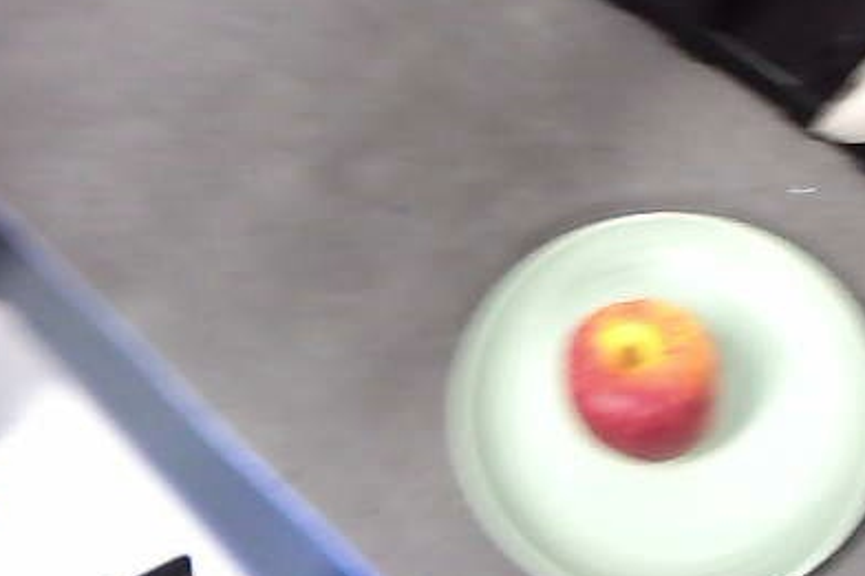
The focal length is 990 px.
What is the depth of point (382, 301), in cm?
52.8
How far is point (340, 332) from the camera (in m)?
0.525
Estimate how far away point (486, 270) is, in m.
0.527
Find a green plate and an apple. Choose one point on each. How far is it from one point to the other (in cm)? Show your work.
Green plate: at (711, 528), depth ≈ 46.3 cm
Apple: at (643, 360), depth ≈ 42.8 cm
Difference across the image ≈ 8.5 cm
Depth difference = 46.3 − 42.8 = 3.5 cm
Straight-line distance = √(difference across the image² + depth difference²) = √(8.5² + 3.5²) = 9.2 cm
